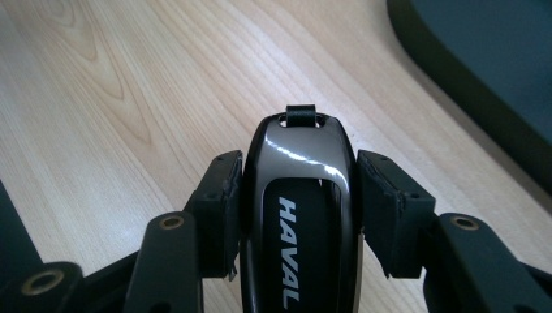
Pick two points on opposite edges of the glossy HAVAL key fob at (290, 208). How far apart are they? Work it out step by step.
True span ≈ 3.5 cm
Edges: (241, 208), (359, 209)
Span in pixels = √((359 − 241)² + (209 − 208)²) = 118 px
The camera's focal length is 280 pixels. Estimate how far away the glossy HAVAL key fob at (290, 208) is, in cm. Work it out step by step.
Depth = focal length × true span ÷ span in pixels = 280 × 3.5 ÷ 118 = 8.3 cm
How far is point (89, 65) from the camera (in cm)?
20.3
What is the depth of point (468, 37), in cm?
17.9
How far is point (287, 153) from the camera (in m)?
0.09
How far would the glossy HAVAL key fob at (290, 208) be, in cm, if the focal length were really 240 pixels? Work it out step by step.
Depth = focal length × true span ÷ span in pixels = 240 × 3.5 ÷ 118 = 7.1 cm
